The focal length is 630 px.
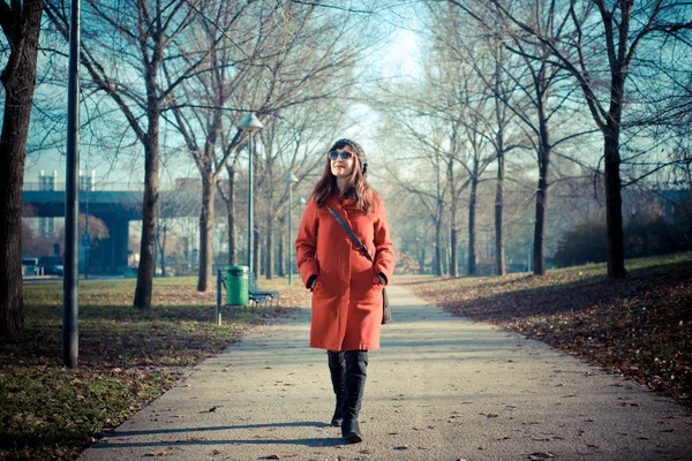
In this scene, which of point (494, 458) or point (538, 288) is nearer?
point (494, 458)

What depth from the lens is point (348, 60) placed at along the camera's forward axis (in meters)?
16.6

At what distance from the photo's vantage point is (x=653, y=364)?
7.02 m

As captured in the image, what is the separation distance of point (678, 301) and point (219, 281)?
27.2 feet

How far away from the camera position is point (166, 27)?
12867 mm

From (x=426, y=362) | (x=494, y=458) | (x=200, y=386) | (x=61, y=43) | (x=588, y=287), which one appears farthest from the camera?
(x=588, y=287)

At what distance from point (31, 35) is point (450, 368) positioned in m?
7.09

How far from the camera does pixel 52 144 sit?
11.5m

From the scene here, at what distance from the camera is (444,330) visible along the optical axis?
1192cm

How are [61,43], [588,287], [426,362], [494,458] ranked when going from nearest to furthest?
[494,458]
[426,362]
[61,43]
[588,287]

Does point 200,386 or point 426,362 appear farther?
point 426,362

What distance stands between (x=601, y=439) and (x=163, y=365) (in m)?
5.19

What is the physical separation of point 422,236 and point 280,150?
1674 inches

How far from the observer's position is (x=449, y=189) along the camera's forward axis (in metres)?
37.4

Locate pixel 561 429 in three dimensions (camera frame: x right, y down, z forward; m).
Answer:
(1.59, 1.47, 4.65)

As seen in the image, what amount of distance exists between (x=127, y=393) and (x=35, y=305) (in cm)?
1048

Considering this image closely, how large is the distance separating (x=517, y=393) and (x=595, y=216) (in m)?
32.1

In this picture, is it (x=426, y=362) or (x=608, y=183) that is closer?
(x=426, y=362)

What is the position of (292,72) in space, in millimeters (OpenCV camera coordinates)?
(-1254, -3708, 14727)

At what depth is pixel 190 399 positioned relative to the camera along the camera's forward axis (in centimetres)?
583

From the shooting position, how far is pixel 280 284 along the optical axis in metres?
31.1

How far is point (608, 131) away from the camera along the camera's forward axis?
14273mm

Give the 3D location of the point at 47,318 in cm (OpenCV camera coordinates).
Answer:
(-567, 168, 1198)
